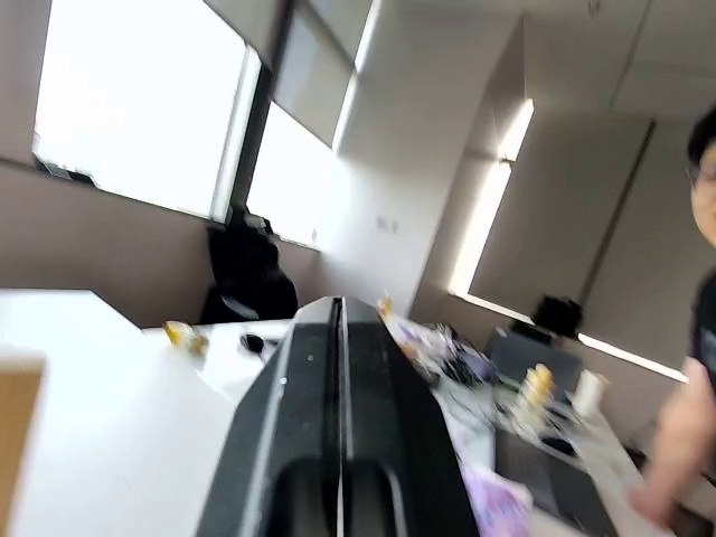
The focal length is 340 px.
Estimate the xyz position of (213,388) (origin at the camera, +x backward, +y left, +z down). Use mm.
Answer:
(-685, 269, 203)

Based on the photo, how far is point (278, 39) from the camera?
1.954 metres

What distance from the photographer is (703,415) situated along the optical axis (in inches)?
27.53

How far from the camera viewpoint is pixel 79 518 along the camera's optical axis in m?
0.356

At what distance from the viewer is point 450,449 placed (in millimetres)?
63

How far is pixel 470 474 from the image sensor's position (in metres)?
0.594

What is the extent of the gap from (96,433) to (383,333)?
0.566 m

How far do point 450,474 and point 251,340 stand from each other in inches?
35.91

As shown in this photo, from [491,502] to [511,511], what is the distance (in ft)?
0.103

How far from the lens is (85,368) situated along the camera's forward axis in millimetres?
605

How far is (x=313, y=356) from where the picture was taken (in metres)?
0.071

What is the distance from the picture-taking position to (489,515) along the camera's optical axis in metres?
0.558

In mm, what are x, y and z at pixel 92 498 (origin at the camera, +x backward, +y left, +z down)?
(-383, 289, 240)

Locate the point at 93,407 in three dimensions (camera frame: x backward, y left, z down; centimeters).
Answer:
(-51.8, 38.6, 18.3)

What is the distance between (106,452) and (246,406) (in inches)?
20.62

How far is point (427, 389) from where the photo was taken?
0.070 m
